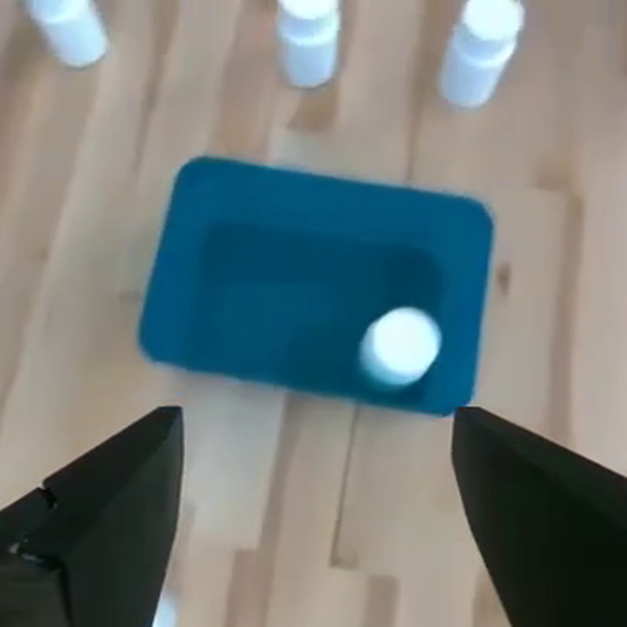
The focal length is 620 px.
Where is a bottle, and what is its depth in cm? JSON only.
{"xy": [479, 53], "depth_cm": 38.1}
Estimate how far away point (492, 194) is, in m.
0.420
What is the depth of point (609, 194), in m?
0.417
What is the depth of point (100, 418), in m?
0.397
